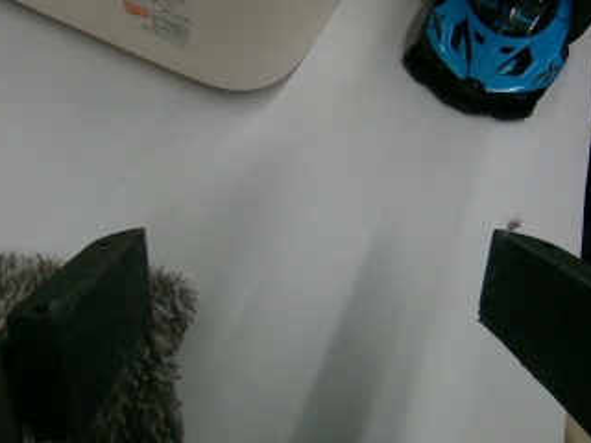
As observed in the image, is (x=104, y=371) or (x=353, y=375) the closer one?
(x=104, y=371)

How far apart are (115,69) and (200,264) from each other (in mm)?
100

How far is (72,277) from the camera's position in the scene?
7.0 centimetres

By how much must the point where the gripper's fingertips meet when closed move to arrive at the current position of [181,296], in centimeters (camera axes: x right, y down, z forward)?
(-4.1, 1.6, 1.1)

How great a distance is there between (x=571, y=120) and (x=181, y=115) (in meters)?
0.191

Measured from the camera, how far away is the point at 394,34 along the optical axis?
0.693ft

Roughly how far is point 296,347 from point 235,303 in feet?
0.086

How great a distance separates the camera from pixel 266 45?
5.93 inches

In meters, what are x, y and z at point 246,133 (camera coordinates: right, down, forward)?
(-0.021, -0.037, 0.171)

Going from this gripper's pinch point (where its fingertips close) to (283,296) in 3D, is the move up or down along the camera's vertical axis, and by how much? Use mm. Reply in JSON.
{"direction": "down", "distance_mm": 19}

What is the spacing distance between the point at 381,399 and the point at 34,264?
0.119 meters

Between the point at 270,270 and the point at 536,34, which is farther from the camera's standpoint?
the point at 536,34

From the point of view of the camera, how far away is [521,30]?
0.190 metres

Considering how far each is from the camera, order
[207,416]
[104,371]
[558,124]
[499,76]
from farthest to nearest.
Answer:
[558,124], [499,76], [207,416], [104,371]

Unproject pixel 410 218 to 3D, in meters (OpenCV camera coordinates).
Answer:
(0.047, -0.001, 0.166)

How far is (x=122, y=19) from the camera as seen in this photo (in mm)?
149

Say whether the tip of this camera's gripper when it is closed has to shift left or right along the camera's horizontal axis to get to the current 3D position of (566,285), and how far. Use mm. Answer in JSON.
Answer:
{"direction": "right", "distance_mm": 45}

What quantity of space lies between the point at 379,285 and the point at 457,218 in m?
0.047

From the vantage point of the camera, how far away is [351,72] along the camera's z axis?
7.68 inches

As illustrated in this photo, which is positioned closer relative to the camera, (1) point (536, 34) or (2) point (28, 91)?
(2) point (28, 91)

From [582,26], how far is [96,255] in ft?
0.812

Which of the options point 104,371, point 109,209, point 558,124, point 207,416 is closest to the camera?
point 104,371

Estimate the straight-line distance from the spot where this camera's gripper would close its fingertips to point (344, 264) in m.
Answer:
0.042

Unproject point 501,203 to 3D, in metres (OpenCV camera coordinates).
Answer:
(0.089, -0.008, 0.177)

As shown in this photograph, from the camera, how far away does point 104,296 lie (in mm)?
73

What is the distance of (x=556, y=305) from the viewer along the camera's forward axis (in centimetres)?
7.8

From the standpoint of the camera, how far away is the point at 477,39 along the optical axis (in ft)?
0.611
